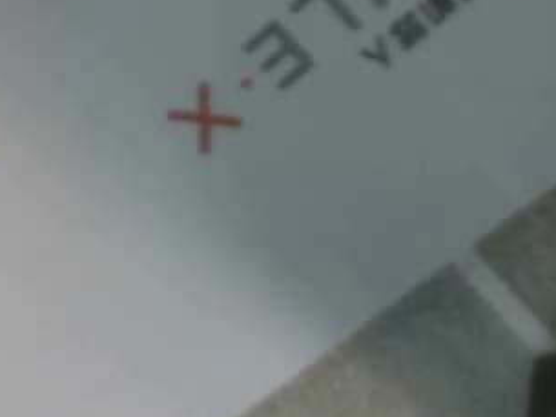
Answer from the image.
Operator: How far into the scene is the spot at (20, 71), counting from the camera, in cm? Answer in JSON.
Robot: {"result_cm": 11.3}
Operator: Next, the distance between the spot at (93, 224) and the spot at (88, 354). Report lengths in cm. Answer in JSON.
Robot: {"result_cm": 1.6}
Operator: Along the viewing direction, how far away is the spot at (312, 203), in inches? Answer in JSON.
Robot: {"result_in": 4.7}
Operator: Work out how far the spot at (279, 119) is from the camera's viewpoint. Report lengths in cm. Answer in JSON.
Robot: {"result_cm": 11.4}
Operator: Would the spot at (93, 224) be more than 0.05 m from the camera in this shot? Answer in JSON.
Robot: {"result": true}
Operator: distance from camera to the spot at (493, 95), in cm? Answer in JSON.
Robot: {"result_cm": 11.3}
